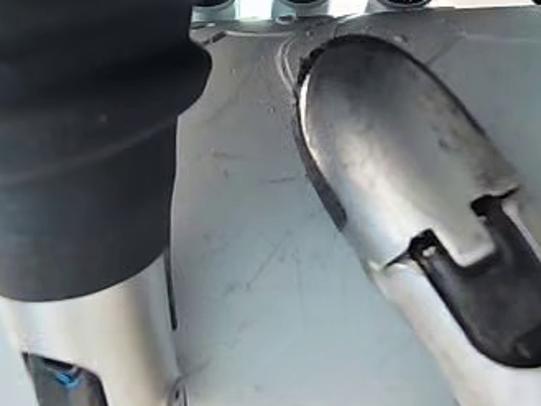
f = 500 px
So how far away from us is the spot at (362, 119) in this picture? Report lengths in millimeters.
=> 71 mm from the camera.
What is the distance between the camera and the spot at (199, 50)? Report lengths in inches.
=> 2.5 in from the camera.
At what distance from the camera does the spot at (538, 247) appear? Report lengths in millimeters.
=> Roughly 70 mm from the viewpoint.
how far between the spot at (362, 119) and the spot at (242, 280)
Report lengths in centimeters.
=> Straight line: 3.1 cm.
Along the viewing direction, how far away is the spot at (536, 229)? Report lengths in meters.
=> Estimated at 0.070 m.
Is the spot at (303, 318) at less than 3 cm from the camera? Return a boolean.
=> False
